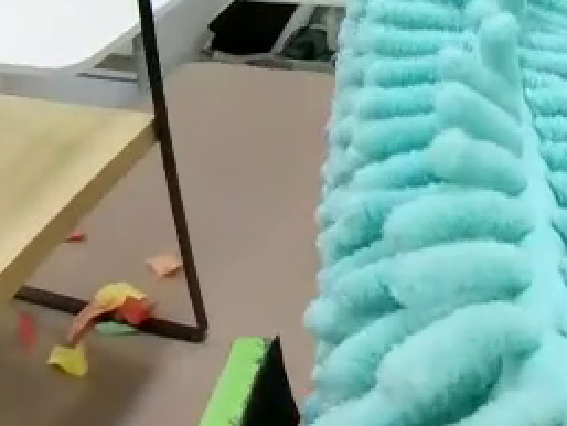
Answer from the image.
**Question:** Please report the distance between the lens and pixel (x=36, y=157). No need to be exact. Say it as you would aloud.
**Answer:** forty centimetres

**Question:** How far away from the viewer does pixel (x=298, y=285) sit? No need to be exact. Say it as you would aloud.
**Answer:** fifty-six centimetres

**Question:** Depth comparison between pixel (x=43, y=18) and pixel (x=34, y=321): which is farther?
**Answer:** pixel (x=43, y=18)

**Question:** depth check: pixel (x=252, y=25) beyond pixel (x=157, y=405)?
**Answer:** yes

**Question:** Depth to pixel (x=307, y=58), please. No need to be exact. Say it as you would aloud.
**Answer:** two hundred sixty-nine centimetres

